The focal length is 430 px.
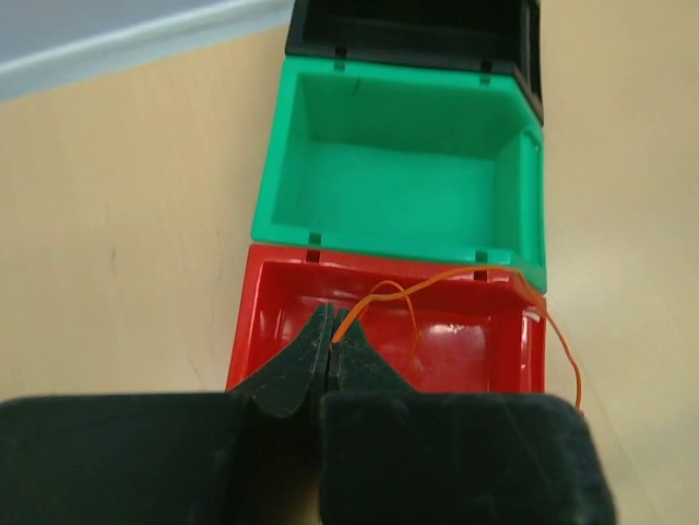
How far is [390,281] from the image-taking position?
23.1 centimetres

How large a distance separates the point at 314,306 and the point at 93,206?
18.2 cm

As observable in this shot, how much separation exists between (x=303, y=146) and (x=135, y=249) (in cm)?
14.1

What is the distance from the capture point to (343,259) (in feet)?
0.741

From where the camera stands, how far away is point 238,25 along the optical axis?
0.365 m

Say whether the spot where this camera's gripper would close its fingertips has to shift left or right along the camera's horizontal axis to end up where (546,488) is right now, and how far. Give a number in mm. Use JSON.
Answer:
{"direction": "right", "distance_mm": 19}

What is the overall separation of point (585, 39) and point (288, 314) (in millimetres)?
340

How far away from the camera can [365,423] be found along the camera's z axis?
0.106 feet

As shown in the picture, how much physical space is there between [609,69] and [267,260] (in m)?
0.334

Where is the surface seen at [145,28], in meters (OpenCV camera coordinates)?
(-0.174, -0.202, 0.356)

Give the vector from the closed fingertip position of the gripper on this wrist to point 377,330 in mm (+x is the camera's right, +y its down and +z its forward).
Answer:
(23, 26, 142)

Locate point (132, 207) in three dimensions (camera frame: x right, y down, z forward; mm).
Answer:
(-163, -45, 315)

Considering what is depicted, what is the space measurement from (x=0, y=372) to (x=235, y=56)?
0.290 m

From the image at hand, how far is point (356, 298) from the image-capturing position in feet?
0.925

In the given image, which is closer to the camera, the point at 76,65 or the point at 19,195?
the point at 19,195

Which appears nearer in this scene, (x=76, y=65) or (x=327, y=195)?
(x=327, y=195)

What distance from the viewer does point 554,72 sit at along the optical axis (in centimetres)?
35.3

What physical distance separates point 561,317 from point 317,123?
221 mm

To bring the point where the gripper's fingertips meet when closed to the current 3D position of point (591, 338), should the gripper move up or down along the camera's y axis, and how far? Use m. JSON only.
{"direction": "down", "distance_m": 0.032}

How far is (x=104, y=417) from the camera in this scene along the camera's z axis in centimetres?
3.3

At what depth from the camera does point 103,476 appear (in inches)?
1.20

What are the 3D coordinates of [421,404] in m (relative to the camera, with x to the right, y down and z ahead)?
(0.005, 0.011, 0.034)

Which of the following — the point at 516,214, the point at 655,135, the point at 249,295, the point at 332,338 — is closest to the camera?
the point at 332,338

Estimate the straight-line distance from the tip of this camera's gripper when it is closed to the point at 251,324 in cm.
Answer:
8.1

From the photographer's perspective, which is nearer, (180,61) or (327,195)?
(327,195)

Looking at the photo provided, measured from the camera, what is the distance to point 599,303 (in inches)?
11.87

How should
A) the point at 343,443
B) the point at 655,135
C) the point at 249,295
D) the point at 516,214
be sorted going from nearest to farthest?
the point at 343,443
the point at 249,295
the point at 516,214
the point at 655,135
